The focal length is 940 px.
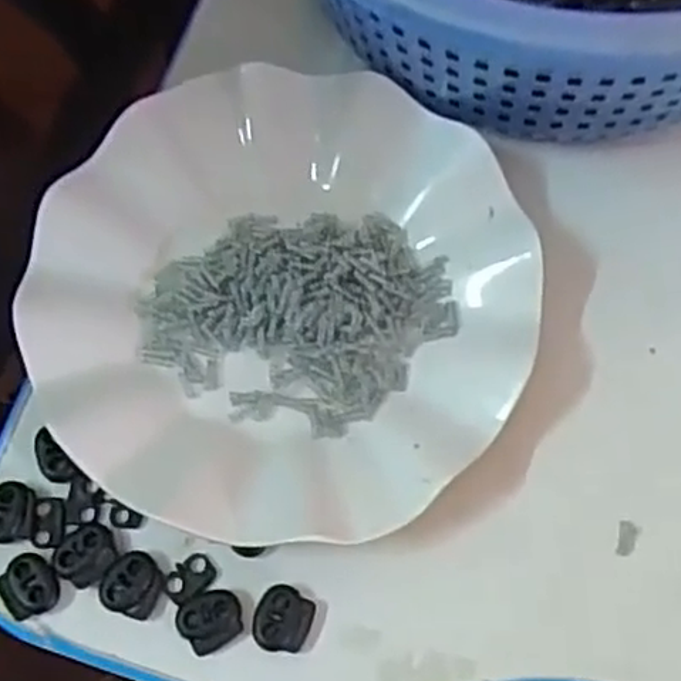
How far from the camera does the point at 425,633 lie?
31.1 cm

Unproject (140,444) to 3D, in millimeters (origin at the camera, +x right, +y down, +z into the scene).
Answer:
(-70, 36, 326)

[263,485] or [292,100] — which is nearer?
[263,485]

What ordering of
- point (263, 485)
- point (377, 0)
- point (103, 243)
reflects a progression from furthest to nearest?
point (103, 243)
point (263, 485)
point (377, 0)

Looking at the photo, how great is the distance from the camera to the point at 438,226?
0.359 m

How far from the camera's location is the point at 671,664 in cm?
30.3

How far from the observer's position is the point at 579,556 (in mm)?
318

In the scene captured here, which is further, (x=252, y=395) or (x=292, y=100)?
(x=292, y=100)

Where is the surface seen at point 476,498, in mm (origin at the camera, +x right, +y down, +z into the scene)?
(48, 55, 329)

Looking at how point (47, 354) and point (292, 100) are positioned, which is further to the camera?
point (292, 100)

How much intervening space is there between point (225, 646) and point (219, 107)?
20.4 centimetres

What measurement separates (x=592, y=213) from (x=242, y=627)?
205 millimetres

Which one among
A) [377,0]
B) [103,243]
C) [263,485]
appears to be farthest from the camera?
[103,243]

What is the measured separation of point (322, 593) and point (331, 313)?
99mm

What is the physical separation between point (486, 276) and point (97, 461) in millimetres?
153

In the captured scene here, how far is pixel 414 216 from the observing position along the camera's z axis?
0.364 m

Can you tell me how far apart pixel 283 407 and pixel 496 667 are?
0.377 ft

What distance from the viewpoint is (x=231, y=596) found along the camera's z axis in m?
0.314

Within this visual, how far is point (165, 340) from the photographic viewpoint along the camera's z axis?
34.9 cm

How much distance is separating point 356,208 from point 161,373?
100 millimetres

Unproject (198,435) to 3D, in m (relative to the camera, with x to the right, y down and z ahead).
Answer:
(-0.051, 0.034, 0.333)

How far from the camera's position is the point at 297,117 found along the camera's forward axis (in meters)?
0.375

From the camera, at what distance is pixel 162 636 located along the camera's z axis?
0.311 metres
